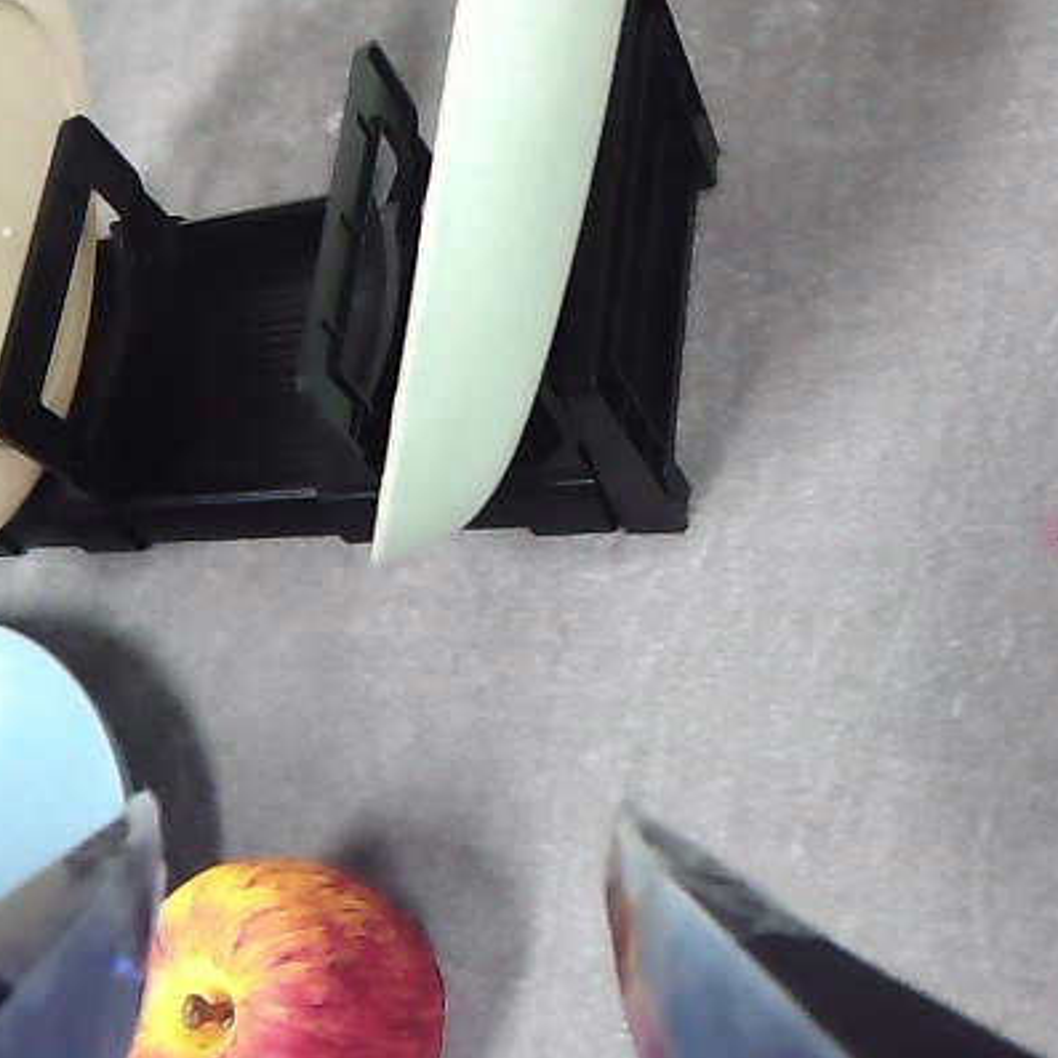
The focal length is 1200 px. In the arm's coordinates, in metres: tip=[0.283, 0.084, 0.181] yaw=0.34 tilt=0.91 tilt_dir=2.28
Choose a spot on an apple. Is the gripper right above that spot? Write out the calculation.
Apple: pixel (289, 1024)
Going straight down, the gripper lands at: (693, 1023)
Gap right in the image ≈ -0.069 m
Gap up in the image ≈ -0.004 m
Image right, in the arm's axes = (cos(yaw), sin(yaw)) = (cos(0.34), sin(0.34)) = (0.943, 0.333)
Image up, in the arm's axes = (-sin(yaw), cos(yaw)) = (-0.333, 0.943)
Move = gap right * image right + gap up * image up = -0.069 * (0.943, 0.333) + (-0.004) * (-0.333, 0.943) = (-0.064, -0.027) m
Target = tip + move = (0.283, 0.084) + (-0.064, -0.027) = (0.219, 0.057) m
Length of the move = sqrt((-0.064)^2 + (-0.027)^2) = 0.069 m
Lined up (within 0.02 m)? 0.069 >= 0.02, so no
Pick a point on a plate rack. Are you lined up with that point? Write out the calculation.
Plate rack: pixel (209, 374)
Going straight down, the gripper lands at: (693, 1023)
Gap right in the image ≈ -0.133 m
Gap up in the image ≈ 0.207 m
Image right, in the arm's axes = (cos(yaw), sin(yaw)) = (cos(0.34), sin(0.34)) = (0.943, 0.333)
Image up, in the arm's axes = (-sin(yaw), cos(yaw)) = (-0.333, 0.943)
Move = gap right * image right + gap up * image up = -0.133 * (0.943, 0.333) + 0.207 * (-0.333, 0.943) = (-0.194, 0.151) m
Target = tip + move = (0.283, 0.084) + (-0.194, 0.151) = (0.089, 0.235) m
Length of the move = sqrt((-0.194)^2 + 0.151^2) = 0.246 m
Lined up (within 0.02 m)? 0.246 >= 0.02, so no
